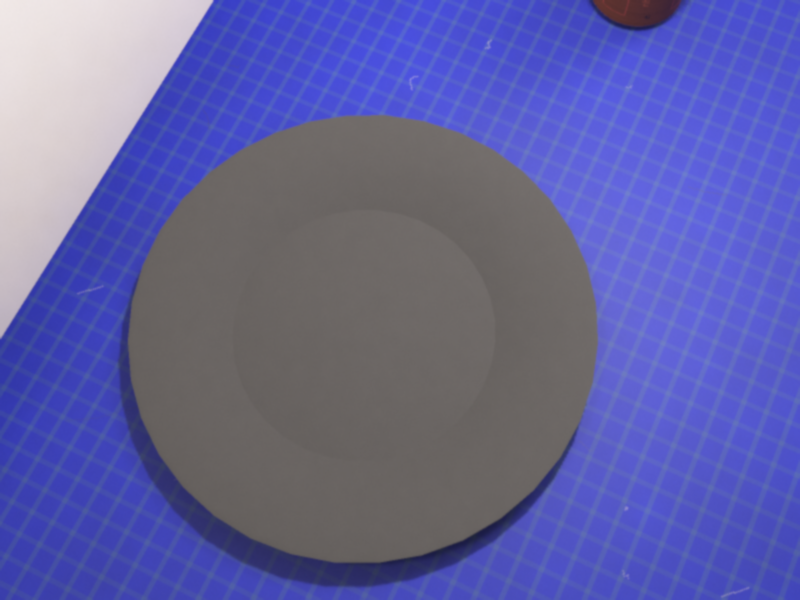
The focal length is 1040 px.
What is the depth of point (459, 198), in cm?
54.3
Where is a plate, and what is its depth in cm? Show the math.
Position in the image: (363, 338)
Endpoints: (128, 339), (597, 339)
Apparent span = 597 − 128 = 469 px
Real span ≈ 23.2 cm
Depth = focal length × real span ÷ apparent span = 1040 × 23.2 ÷ 469 = 51.4 cm
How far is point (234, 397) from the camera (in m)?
0.515
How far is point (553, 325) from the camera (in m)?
0.516
